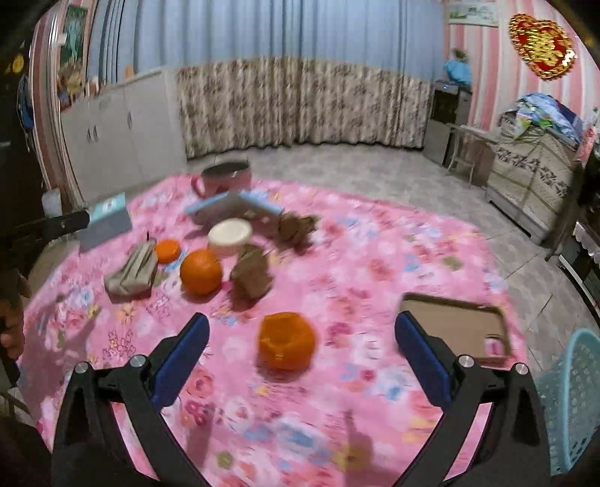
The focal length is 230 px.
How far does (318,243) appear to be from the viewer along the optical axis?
299 millimetres

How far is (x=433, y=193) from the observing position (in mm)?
1553

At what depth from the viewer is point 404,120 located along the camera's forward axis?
2.250m

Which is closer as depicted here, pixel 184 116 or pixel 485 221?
pixel 485 221

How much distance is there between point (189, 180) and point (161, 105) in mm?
1272

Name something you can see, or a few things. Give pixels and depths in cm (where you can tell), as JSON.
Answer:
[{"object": "open blue box", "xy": [233, 206], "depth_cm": 31.5}, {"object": "flat cardboard tray", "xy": [455, 328], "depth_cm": 19.3}, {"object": "turquoise mesh basket", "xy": [573, 397]}, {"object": "hollow orange peel", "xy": [286, 341], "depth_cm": 15.9}]

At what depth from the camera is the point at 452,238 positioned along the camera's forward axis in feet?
1.029

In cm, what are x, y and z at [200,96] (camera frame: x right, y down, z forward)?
(-92.0, -136.7, 164.7)

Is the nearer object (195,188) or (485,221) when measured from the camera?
(195,188)

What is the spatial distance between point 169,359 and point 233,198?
25.7 centimetres

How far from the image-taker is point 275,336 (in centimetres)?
16.3

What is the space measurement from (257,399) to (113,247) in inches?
12.75

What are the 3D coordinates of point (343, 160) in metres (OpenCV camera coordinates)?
(0.386, -0.762, 1.950)

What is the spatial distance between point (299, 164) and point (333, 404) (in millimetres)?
1869

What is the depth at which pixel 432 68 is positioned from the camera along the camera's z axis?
1811 mm

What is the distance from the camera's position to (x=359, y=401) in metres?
0.149

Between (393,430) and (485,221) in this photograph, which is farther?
(485,221)

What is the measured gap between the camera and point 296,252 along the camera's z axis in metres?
0.286
